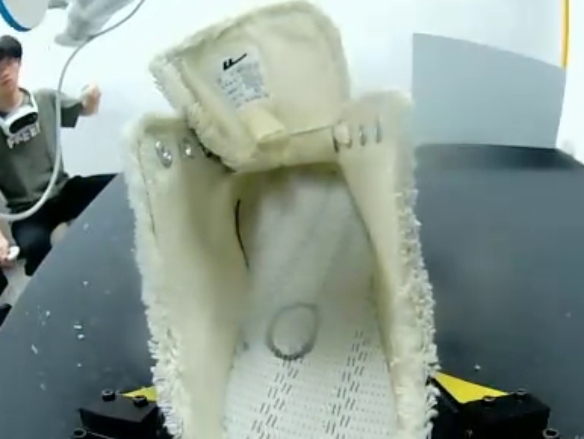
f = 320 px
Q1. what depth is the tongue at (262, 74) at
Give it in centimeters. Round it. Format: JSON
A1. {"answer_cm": 15}

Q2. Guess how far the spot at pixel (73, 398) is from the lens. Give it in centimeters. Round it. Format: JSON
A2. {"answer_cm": 11}

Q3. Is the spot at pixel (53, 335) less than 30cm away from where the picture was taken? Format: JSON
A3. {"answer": true}

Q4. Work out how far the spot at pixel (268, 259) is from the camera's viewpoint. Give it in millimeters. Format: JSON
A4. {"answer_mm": 173}

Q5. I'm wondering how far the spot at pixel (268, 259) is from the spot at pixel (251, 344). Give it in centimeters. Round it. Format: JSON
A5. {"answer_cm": 6}

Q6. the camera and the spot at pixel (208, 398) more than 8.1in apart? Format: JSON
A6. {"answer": false}

